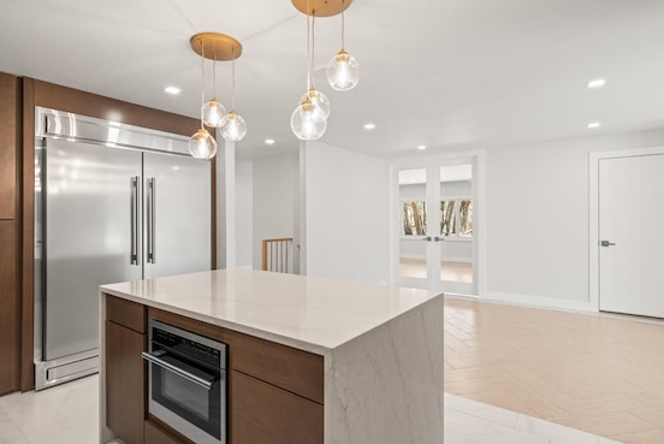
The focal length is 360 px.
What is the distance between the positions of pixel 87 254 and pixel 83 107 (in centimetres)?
127

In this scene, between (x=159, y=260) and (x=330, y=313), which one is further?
(x=159, y=260)

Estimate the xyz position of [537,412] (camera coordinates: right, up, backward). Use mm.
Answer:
(1406, -1305, -2463)

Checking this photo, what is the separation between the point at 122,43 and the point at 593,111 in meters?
4.38

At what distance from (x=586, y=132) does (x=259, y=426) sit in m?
5.36

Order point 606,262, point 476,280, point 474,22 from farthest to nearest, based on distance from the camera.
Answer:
point 476,280, point 606,262, point 474,22

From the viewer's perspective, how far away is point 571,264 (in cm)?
510

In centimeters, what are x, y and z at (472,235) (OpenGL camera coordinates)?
(234, -22, -597)

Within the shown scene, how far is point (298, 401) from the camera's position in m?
1.18

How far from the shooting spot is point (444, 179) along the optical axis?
20.4 ft

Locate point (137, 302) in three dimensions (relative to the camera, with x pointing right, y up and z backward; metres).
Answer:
(-1.00, -0.41, -1.82)

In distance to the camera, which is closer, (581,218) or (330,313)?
(330,313)

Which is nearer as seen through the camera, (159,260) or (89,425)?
(89,425)

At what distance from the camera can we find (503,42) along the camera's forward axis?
228 centimetres

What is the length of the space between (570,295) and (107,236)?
19.1 ft

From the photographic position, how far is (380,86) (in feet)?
9.97

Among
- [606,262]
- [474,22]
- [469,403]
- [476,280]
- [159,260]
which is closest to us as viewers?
[474,22]

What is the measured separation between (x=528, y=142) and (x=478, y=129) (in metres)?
1.35

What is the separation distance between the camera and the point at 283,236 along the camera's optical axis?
6581mm

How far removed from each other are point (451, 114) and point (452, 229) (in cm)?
272

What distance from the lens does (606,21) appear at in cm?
204

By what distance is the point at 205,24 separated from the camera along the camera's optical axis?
6.79ft

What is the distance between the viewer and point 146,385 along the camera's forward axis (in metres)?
1.81
